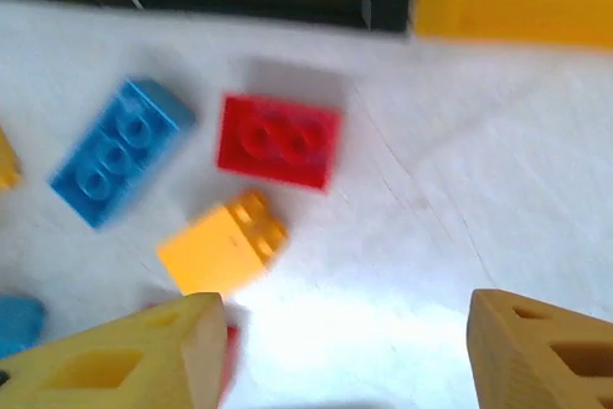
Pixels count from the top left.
Operator: Which of the image's two halves, right or left, should you print if you want the blue brick located at (143,121) out of the print?
Robot: right
Operator: Say the blue brick located at (143,121) is blown rightward. Does it drift toward the edge or the middle of the image?
Robot: the middle
